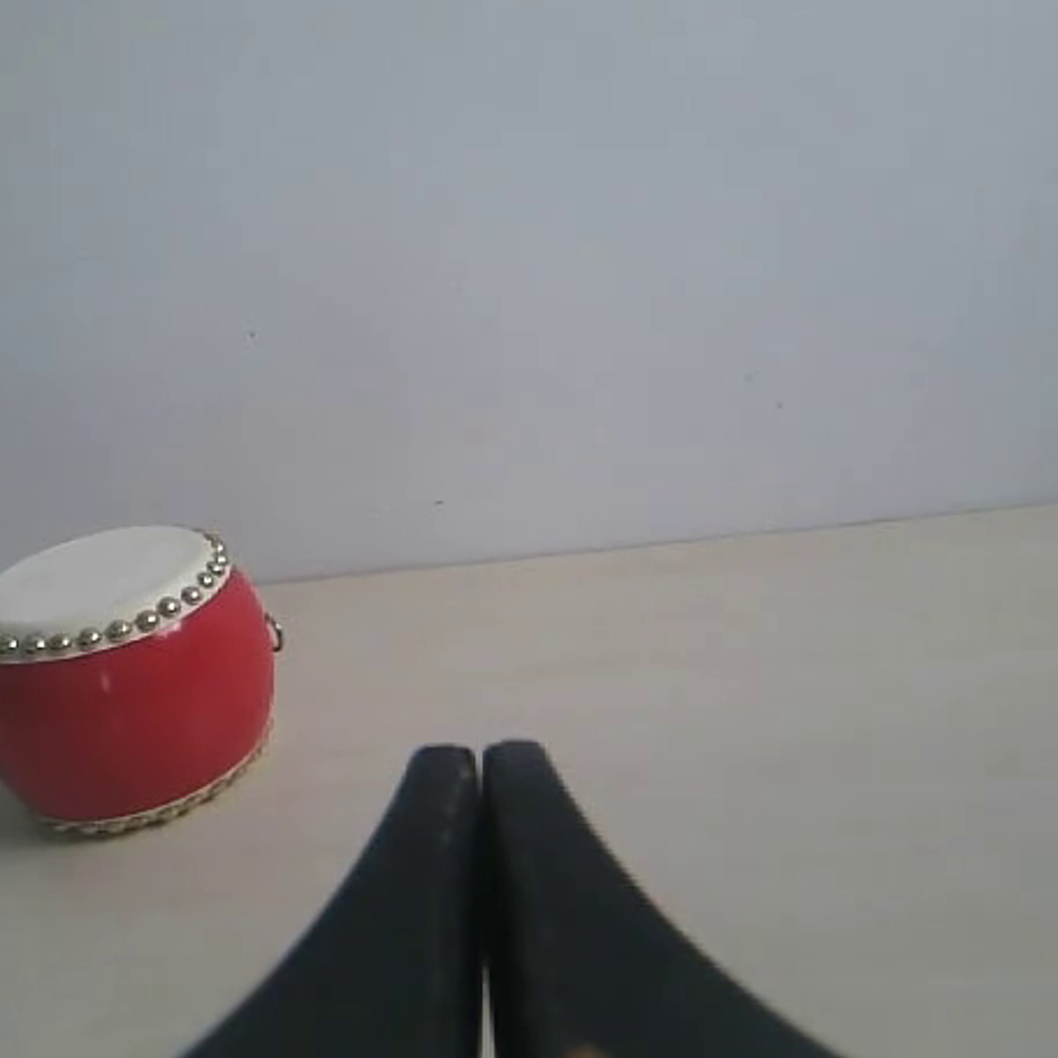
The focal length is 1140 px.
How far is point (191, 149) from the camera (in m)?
0.621
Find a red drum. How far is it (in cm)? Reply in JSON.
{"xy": [117, 650], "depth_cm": 47.4}
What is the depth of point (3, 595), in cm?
51.2
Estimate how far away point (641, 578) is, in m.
0.656
